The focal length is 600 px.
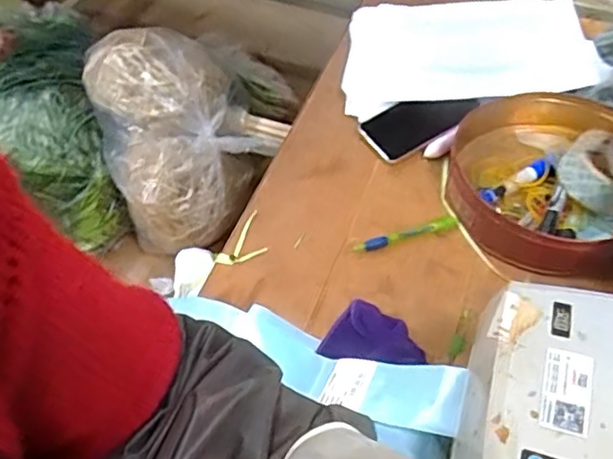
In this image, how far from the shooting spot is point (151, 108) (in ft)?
4.952

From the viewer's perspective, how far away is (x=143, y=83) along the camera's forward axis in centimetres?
150.6

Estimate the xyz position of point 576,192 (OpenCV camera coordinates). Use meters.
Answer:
(0.333, -0.046, 0.734)

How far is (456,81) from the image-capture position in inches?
37.46

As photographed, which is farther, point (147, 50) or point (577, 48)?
point (147, 50)

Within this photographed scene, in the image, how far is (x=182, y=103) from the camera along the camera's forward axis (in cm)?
155.1

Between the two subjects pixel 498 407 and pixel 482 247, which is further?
pixel 482 247

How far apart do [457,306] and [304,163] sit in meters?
0.290

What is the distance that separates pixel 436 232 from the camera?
29.48 inches

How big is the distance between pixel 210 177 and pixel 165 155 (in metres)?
0.150

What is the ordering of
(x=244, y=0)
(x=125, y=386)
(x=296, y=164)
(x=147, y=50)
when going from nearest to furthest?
(x=125, y=386) → (x=296, y=164) → (x=147, y=50) → (x=244, y=0)

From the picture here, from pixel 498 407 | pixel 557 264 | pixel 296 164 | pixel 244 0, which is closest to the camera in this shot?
pixel 498 407

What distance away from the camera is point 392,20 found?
1003 millimetres

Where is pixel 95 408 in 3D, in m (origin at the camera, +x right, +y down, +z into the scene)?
(-0.092, 0.078, 0.260)

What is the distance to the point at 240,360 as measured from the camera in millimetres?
314

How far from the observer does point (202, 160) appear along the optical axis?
5.086 ft

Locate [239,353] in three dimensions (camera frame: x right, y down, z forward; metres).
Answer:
(-0.036, 0.067, 0.321)

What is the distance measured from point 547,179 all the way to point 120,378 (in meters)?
0.655

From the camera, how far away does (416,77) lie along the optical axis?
97.5 cm

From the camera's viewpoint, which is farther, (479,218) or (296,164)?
(296,164)

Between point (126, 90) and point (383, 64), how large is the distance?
0.782 metres

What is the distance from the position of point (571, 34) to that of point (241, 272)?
2.213 feet

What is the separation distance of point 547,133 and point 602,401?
523mm
